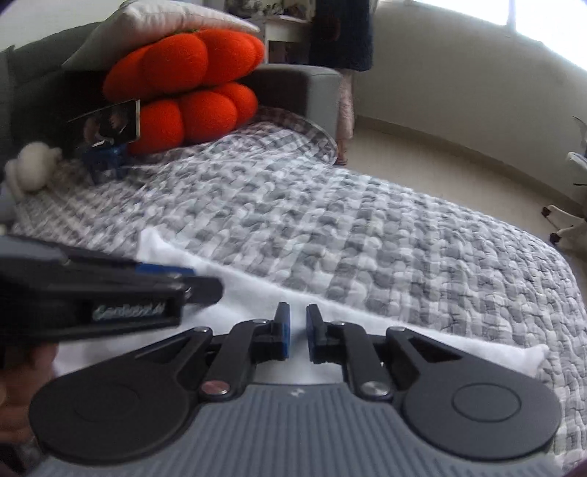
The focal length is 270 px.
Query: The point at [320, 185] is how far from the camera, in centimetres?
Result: 34.7 centimetres
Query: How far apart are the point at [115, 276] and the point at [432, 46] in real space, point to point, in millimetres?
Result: 2130 millimetres
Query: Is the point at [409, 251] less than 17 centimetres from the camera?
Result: No
